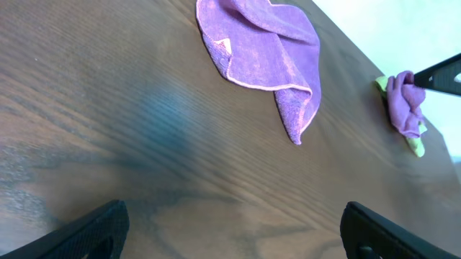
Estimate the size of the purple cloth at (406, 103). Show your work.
Actual size ~ 17.4 cm
Opposite edges: (403, 72), (411, 138)
Size in the image = sqrt((411 - 403)**2 + (138 - 72)**2) = 66 px
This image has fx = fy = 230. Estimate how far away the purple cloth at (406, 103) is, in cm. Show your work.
Distance from the camera = focal length * actual size / size in the image = 230 * 17.4 / 66 = 60.6 cm
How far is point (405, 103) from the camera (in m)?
0.59
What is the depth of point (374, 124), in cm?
52.6
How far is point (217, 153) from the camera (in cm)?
24.5
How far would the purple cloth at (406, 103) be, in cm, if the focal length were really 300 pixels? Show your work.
Distance from the camera = focal length * actual size / size in the image = 300 * 17.4 / 66 = 79.1 cm
